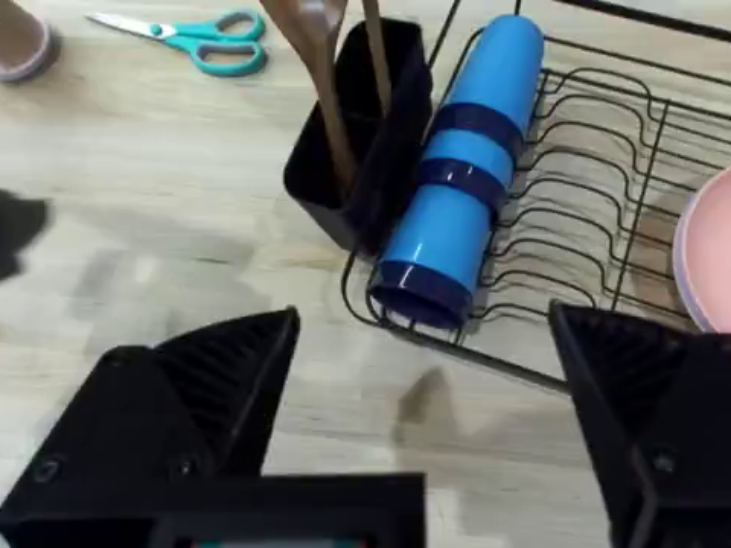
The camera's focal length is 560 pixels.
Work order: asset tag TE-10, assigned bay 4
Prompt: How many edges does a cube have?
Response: A cube has twelve edges.

Prompt: Estimate depth: the rack seen at (593, 198). (Unit: inches) Roughly is fine.
Response: 19 inches.

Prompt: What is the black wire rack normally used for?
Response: Draining and drying dishes

Prompt: The point at (43, 146) is how far from the rack seen at (593, 198)? (Unit: inches) Roughly is fine.
Response: 21 inches.

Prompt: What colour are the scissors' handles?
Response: Teal

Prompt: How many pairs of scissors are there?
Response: One

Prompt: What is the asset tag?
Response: The asset tag is TE-10.

